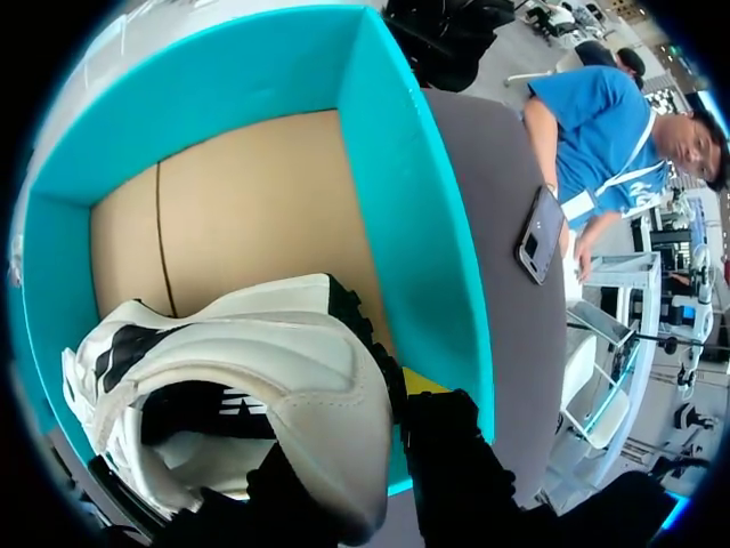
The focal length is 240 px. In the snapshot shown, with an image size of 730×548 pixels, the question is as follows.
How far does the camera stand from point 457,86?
70.5 cm

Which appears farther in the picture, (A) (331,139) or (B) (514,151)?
(B) (514,151)

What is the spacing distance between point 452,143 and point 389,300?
21.1cm

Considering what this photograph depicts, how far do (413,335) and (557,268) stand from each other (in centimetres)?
30.4

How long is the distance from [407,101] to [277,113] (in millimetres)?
166

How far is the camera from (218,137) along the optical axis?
171mm

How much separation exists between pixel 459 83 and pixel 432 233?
40.04 inches

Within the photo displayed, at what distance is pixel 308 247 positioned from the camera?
20.7 centimetres

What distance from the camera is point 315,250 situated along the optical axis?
0.685 ft

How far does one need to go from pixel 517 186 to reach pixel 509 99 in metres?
1.806

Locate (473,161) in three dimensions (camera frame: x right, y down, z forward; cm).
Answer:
(11.8, -15.3, 26.5)

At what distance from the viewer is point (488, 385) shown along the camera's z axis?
106mm

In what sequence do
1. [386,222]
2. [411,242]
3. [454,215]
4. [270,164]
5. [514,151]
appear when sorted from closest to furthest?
[454,215] < [411,242] < [386,222] < [270,164] < [514,151]

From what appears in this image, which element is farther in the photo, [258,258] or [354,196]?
[354,196]

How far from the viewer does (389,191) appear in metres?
0.150

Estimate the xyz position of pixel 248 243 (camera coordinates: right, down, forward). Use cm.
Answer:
(-12.0, -3.3, 19.1)

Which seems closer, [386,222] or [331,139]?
[386,222]

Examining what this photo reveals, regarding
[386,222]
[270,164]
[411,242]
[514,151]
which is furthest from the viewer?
[514,151]

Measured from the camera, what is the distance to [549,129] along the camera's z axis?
39.5 cm

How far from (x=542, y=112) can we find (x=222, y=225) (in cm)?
68.3

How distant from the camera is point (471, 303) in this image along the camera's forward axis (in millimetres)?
101

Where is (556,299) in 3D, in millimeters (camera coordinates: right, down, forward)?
(285, 31, 318)

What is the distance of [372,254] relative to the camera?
22.2 cm
